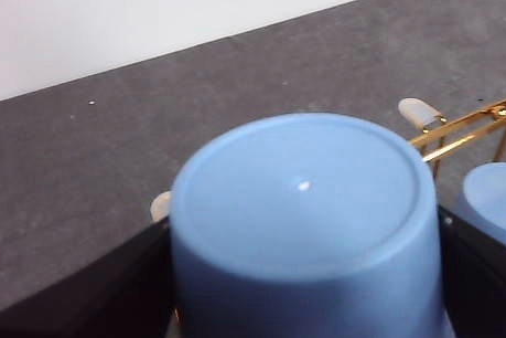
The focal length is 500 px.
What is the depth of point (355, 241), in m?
0.093
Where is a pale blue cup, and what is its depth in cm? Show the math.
Position in the image: (303, 217)
Edge pixels: (173, 259), (438, 247)
Size in the image = √((438 − 173)² + (259 − 247)²) = 265 px
Physical size ≈ 5.4 cm
Depth = focal length × physical size ÷ size in the image = 500 × 5.4 ÷ 265 = 10.2 cm
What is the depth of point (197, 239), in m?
0.096
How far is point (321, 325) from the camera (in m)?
0.090
